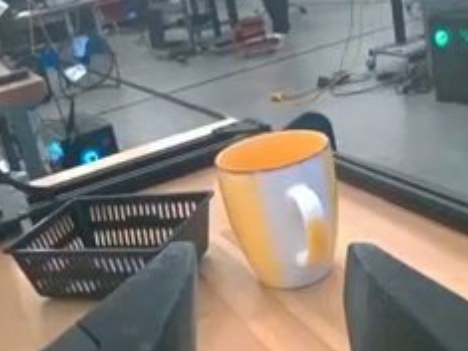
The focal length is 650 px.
Where should a robot be, left or right of the small black slotted plastic tray @ x=104, y=234, to pull it away from the side edge of the picture it's nearest?
right
In a selfie-style mirrored version of this photo, is the small black slotted plastic tray @ x=104, y=234 on the right side?
yes
